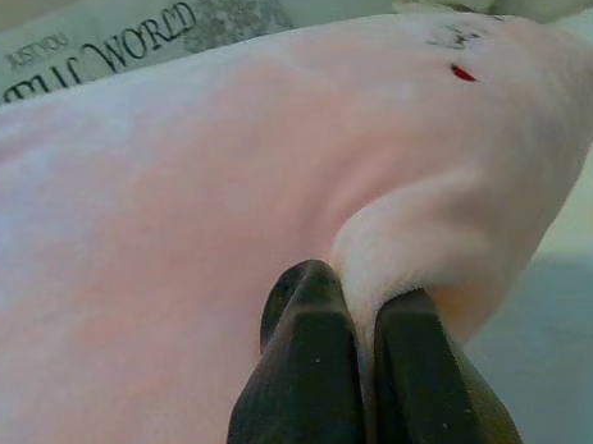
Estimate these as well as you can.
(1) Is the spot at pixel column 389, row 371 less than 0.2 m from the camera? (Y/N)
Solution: Y
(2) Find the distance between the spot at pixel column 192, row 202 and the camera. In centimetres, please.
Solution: It's roughly 12.8 cm from the lens.
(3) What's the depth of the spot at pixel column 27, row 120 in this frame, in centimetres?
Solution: About 16.0 cm from the camera.
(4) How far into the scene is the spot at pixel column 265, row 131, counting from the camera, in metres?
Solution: The spot at pixel column 265, row 131 sits about 0.142 m away.
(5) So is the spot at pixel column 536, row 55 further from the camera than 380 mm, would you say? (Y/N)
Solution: N
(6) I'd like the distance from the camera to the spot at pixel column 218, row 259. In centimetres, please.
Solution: Roughly 11.6 cm from the viewpoint.
